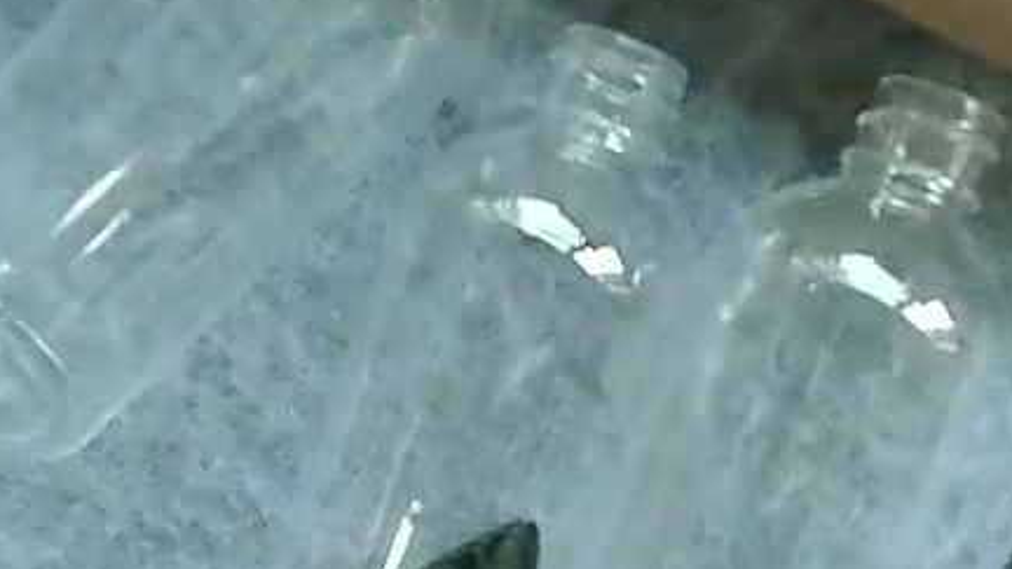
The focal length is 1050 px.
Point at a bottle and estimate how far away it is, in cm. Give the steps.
Position in the image: (743, 558)
Edges: (630, 443), (908, 534)
Span in pixels = √((908 - 630)² + (534 - 443)²) = 293 px
Actual span ≈ 4.6 cm
Distance = focal length · actual span / span in pixels = 1050 · 4.6 / 293 = 16.5 cm
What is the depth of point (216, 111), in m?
0.167
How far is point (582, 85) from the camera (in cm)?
16.4
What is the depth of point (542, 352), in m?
0.167
